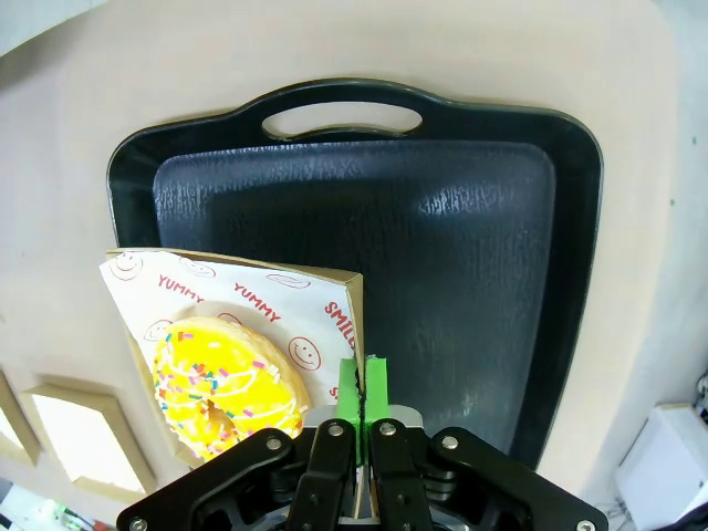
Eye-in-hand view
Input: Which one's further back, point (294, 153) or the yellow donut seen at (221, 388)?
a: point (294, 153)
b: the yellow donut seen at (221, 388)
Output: a
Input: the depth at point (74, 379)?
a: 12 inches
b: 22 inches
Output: a
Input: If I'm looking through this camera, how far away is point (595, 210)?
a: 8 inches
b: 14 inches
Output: a
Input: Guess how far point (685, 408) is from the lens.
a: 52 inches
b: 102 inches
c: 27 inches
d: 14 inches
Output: a
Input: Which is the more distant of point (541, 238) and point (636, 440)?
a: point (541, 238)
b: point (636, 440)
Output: b
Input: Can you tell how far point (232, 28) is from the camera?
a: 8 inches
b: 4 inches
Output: a
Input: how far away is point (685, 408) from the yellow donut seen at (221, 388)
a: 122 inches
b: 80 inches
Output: b
